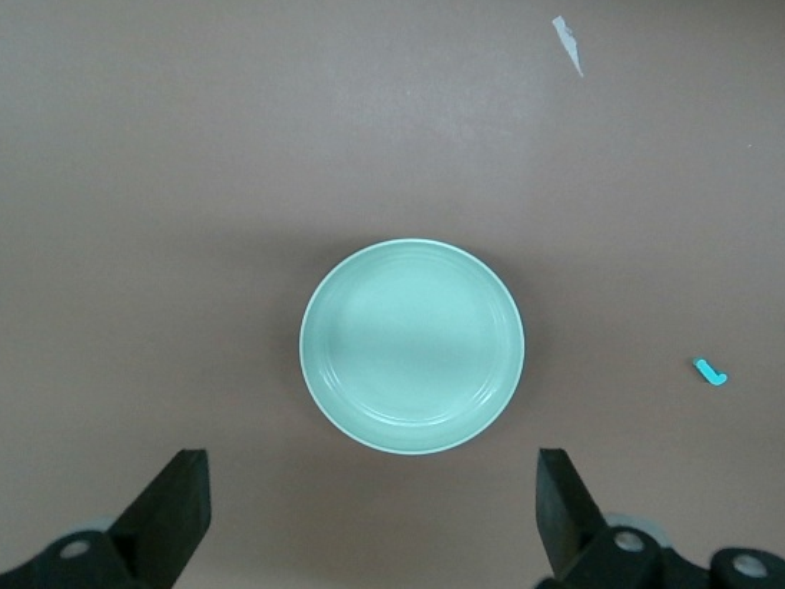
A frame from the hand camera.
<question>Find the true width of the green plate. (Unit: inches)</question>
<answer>7.8</answer>
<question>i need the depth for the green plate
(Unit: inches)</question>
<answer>20.1</answer>
